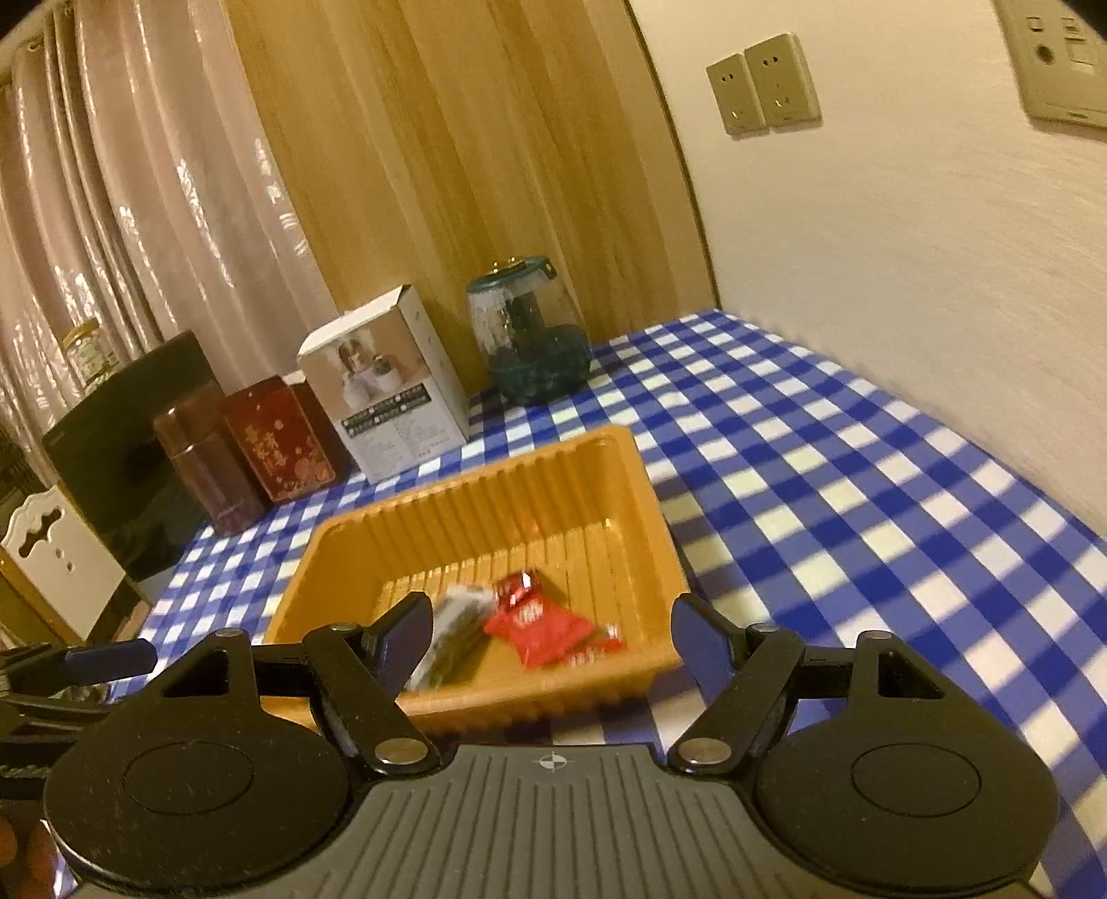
distance camera to the jar seen at <528, 326>: 562 mm
the jar seen at <528, 326> width, estimated: 121 mm
the jar seen at <528, 326> actual length: 169 mm
depth to the orange plastic tray seen at <574, 510>: 392 mm
